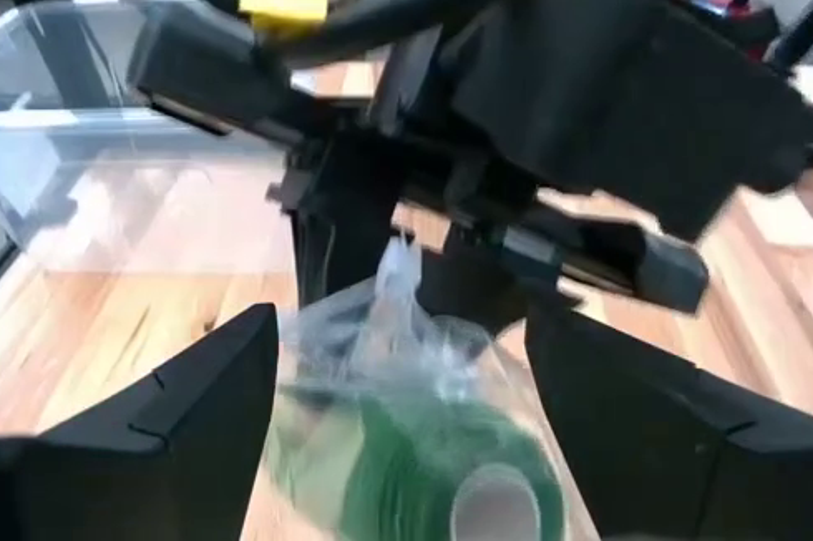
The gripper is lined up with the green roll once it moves 0.001 m right and 0.025 m down.
